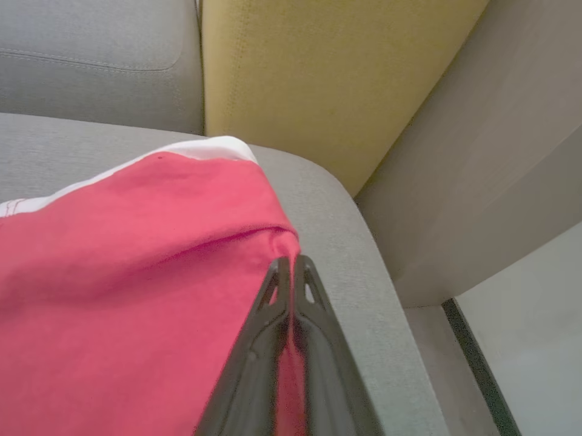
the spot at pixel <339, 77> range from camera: 37.6 centimetres.
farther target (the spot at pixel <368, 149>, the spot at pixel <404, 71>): The spot at pixel <368, 149>.
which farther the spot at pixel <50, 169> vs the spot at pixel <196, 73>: The spot at pixel <196, 73>.
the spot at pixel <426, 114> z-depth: 47.6 centimetres.
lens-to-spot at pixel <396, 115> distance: 43.8 centimetres.
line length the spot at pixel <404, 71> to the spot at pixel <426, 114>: 11.4 centimetres.
